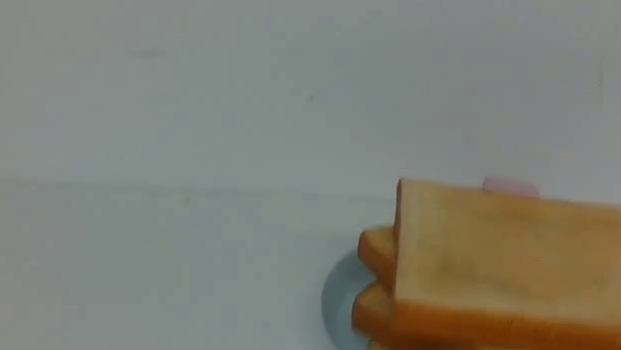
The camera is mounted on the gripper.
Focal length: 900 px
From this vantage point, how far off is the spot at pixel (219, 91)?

57.8 centimeters

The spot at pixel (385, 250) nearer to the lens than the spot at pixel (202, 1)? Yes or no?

yes

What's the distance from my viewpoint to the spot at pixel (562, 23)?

58.2 centimeters

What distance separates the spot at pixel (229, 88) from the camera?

57.8 centimeters

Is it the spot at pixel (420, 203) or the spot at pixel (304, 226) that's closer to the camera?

the spot at pixel (420, 203)

